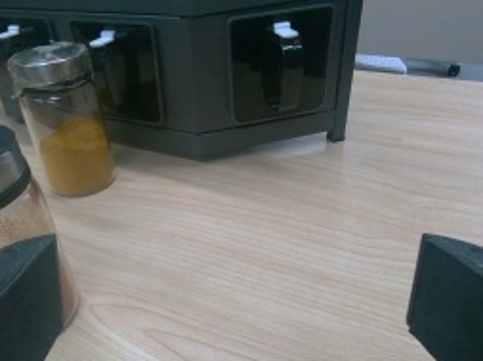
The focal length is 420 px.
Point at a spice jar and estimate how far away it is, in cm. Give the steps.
Location: (50, 67)
Opposite edges: (44, 47), (86, 194)
Apparent size = sqrt((86 - 44)^2 + (194 - 47)^2) = 153 px
True size: about 11.7 cm
Distance from the camera = focal length * true size / apparent size = 420 * 11.7 / 153 = 32.1 cm
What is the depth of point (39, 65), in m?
0.30
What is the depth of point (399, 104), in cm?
47.2
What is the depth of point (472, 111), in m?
0.44
